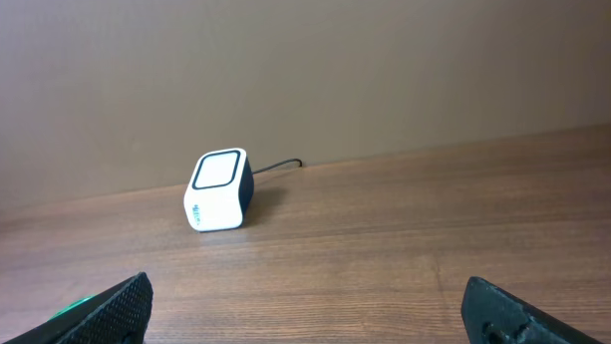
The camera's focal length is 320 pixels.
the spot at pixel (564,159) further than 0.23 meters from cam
yep
